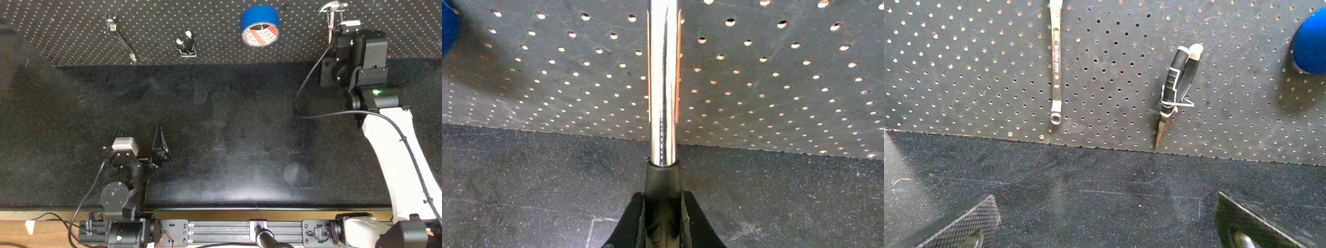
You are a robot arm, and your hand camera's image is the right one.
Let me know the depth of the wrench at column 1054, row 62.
The wrench at column 1054, row 62 has a depth from the camera of 12 inches.
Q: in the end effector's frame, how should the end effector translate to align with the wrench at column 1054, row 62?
Depth aside, aligning with the wrench at column 1054, row 62 needs a move of 3 inches to the left and 1 inch up.
